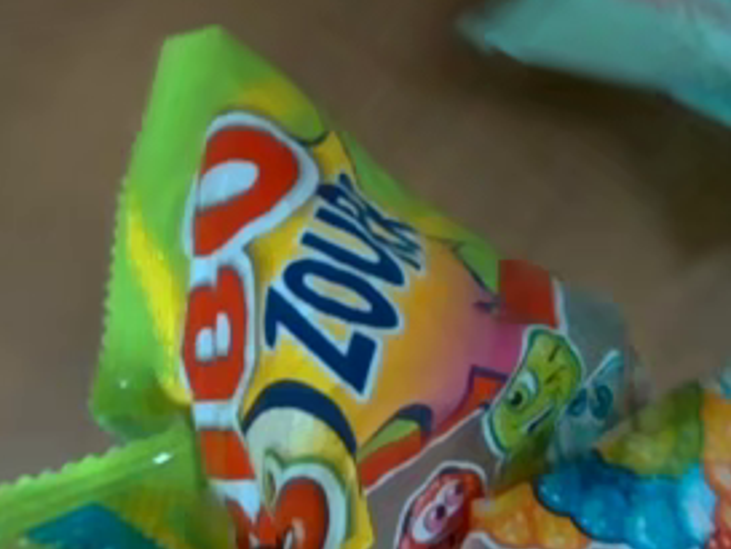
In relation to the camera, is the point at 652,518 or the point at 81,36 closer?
the point at 652,518

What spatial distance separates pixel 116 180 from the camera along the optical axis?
0.28m

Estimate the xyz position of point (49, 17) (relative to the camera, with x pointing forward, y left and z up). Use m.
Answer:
(0.297, 0.111, 0.090)

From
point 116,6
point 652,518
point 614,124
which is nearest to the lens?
point 652,518

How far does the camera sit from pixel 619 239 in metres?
0.26

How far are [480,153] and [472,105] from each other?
0.051ft

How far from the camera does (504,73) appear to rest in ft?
0.89

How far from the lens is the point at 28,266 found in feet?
0.93

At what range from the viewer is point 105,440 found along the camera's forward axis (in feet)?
0.88

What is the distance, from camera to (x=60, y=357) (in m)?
0.28

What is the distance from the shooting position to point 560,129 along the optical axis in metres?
0.27

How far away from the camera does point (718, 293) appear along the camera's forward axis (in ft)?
0.82

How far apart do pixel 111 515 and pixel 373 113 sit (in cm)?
20.1

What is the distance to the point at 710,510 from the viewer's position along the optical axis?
0.379 ft

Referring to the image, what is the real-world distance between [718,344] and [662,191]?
0.05 m

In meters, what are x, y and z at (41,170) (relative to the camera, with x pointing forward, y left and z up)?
(0.288, 0.110, 0.036)

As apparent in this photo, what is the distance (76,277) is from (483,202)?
133 millimetres

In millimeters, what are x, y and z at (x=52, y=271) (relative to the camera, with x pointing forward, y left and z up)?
(282, 104, 1)

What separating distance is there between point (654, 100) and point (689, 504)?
0.17m

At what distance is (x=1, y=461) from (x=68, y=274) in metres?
0.06

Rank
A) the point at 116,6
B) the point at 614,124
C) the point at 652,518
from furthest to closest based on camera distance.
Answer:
1. the point at 116,6
2. the point at 614,124
3. the point at 652,518
